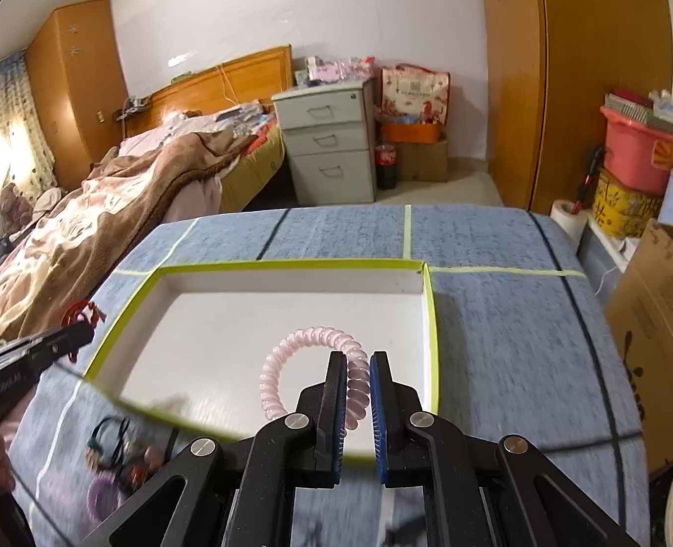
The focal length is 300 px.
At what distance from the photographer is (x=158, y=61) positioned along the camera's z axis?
1488mm

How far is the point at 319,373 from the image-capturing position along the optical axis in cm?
20.4

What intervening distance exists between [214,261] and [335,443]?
12.19 inches

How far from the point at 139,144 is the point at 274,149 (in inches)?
42.63

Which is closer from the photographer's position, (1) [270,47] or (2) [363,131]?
(2) [363,131]

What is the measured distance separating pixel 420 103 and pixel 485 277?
1.369 metres

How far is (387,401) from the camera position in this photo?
81mm

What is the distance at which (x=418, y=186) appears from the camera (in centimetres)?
148.2

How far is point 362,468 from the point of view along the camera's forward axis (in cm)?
15.0

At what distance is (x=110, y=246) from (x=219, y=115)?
3.805 feet

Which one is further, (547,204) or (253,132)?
(253,132)

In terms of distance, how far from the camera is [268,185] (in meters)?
1.473

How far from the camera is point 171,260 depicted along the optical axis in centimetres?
35.6

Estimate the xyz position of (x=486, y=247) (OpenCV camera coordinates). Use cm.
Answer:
(15.0, -2.8, 27.7)

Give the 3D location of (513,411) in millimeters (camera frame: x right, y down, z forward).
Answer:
(111, 87, 154)

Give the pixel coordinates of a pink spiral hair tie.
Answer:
[303, 349]

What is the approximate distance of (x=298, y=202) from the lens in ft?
4.862

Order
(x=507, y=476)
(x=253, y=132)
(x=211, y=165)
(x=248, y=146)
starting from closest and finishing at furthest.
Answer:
(x=507, y=476) < (x=211, y=165) < (x=248, y=146) < (x=253, y=132)
